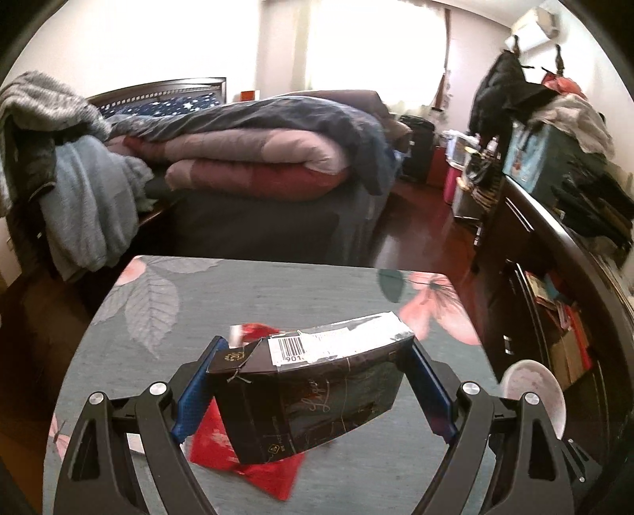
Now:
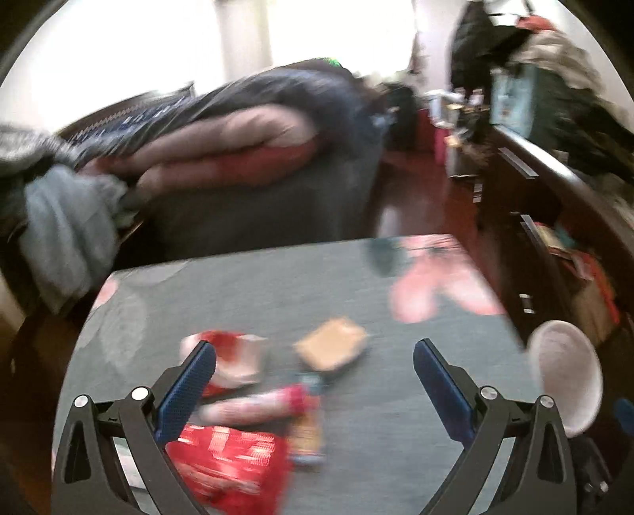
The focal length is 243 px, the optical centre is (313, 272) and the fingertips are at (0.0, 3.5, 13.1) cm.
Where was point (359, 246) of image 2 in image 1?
[375, 274]
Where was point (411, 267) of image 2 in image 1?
[415, 297]
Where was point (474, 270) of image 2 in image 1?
[466, 307]
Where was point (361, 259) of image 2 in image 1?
[376, 285]
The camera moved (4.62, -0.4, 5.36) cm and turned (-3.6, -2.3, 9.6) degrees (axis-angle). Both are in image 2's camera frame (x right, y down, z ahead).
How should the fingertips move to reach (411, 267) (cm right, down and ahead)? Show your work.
In image 1: (415, 297)
Lens distortion: too large to triangulate
Depth by eye ≈ 28.0 cm
Right of the camera ≈ 11.9 cm
Down from the camera ≈ -0.6 cm
From the fingertips = (right, down, depth) - fingertips = (11.9, -0.6, 28.0) - (0.0, 3.5, 13.1) = (11.9, -4.1, 14.9) cm
Between the fingers? no
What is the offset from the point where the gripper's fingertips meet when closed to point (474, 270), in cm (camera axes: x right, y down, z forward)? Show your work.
In image 1: (466, 307)
Lens distortion: too large to triangulate
Depth by eye ≈ 26.8 cm
Right of the camera ≈ 21.1 cm
Down from the camera ≈ -0.2 cm
From the fingertips = (right, down, depth) - fingertips = (21.1, -0.2, 26.8) - (0.0, 3.5, 13.1) = (21.1, -3.7, 13.7) cm
Between the fingers? no
